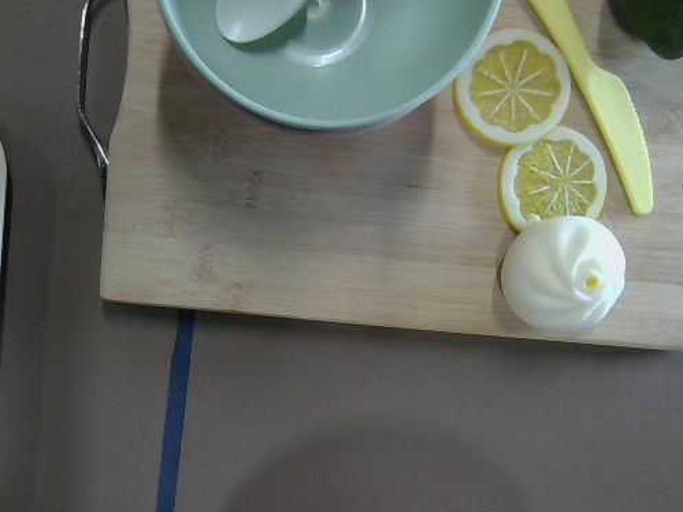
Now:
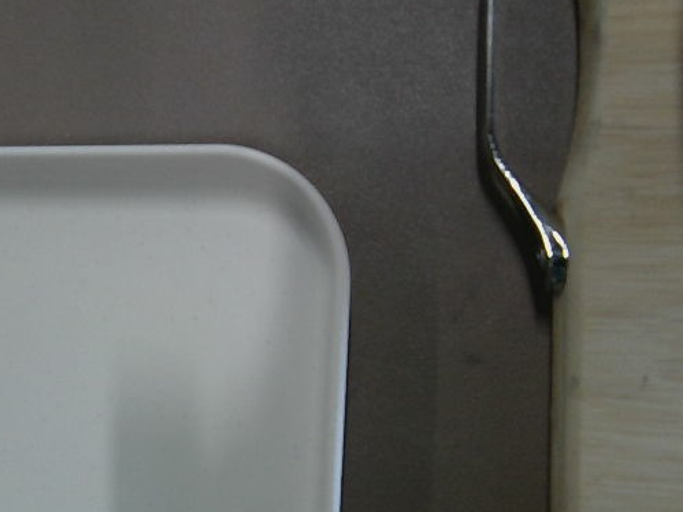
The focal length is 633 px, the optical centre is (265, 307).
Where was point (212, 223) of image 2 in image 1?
out of view
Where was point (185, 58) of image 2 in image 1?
out of view
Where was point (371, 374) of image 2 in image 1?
[21, 219]
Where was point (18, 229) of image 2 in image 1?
out of view
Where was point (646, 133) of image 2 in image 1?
[142, 115]
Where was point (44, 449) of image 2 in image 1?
out of view
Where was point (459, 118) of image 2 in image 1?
[69, 93]
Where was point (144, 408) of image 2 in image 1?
out of view
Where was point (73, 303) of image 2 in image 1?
out of view
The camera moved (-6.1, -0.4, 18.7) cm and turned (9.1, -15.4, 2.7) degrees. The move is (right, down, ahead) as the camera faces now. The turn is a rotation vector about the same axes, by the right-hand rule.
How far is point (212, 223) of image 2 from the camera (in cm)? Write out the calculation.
In image 1: out of view, so can't triangulate
Depth ≈ 16.9 cm
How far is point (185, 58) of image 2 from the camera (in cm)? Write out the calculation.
In image 1: out of view, so can't triangulate
Depth ≈ 17.4 cm
